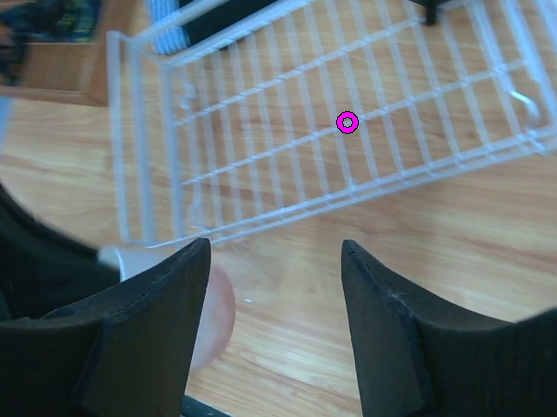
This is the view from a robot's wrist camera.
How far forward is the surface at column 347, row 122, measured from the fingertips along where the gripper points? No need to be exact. 0.27 m.
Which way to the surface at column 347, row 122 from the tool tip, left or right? Right.
